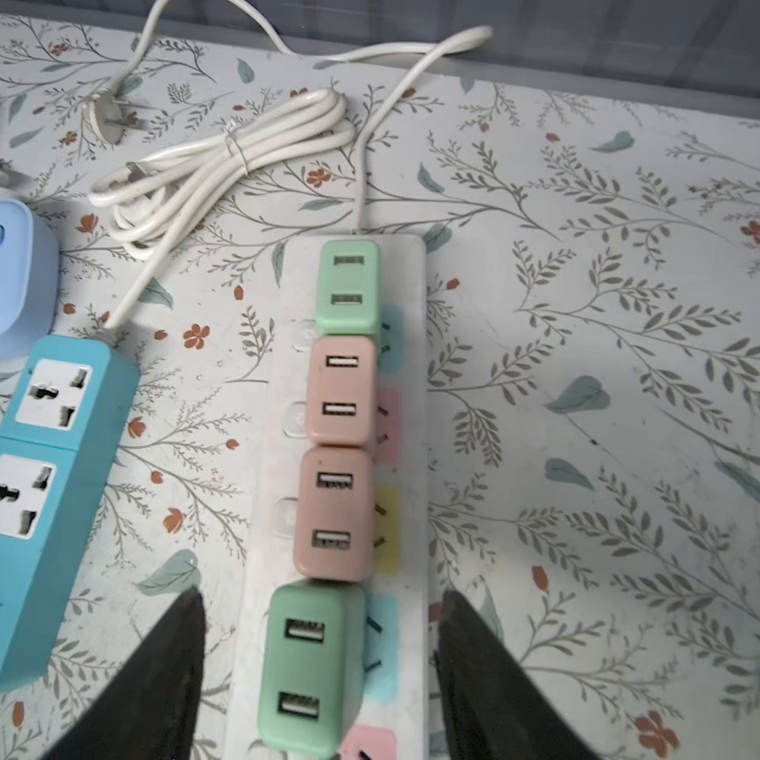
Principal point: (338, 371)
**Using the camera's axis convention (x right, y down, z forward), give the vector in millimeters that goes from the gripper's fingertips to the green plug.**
(-2, 35, 34)

